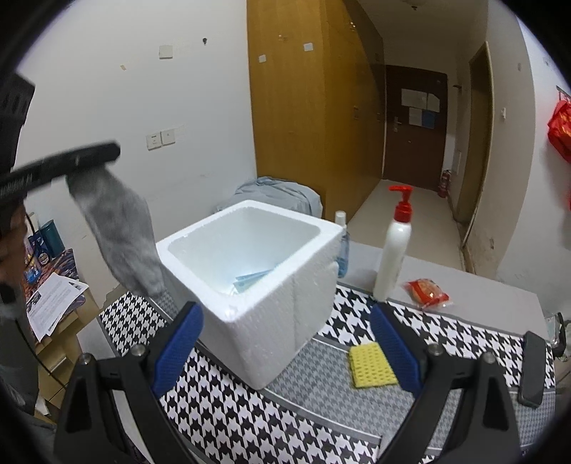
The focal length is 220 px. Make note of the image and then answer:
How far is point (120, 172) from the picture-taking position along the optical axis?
797 millimetres

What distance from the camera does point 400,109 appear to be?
2.663 m

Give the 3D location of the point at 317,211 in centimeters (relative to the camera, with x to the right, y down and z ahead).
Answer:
(20.6, -20.9, 144.0)

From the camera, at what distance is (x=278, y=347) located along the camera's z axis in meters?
0.215

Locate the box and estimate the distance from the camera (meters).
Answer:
(286, 296), 0.192 meters

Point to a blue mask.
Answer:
(252, 278)

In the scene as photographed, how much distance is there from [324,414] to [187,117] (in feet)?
4.496

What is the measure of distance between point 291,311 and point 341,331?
0.472ft

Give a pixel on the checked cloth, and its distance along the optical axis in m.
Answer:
(250, 421), 0.197 m

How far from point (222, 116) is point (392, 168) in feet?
10.080

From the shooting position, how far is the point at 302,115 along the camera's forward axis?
4.078ft

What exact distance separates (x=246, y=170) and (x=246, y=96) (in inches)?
22.59

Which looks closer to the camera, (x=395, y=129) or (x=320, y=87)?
(x=320, y=87)

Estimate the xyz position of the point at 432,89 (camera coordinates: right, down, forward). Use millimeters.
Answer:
(2264, -2382, 2165)

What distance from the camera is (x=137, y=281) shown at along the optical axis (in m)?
0.171

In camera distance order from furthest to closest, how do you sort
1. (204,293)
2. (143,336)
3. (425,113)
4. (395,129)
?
1. (395,129)
2. (425,113)
3. (143,336)
4. (204,293)

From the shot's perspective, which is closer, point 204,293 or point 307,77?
point 204,293

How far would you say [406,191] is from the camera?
0.270 metres

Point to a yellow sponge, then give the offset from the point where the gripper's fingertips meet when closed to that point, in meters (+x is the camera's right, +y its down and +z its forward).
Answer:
[371,366], offset (0.111, 0.125, 0.109)

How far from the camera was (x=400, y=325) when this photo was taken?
83mm

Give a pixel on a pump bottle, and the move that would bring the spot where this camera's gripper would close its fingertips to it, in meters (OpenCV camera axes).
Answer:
(394, 250), offset (0.160, -0.025, 0.166)

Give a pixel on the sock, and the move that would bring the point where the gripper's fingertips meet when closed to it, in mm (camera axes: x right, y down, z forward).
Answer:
(118, 232), offset (-152, -46, 24)

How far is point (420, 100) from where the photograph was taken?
239.5cm
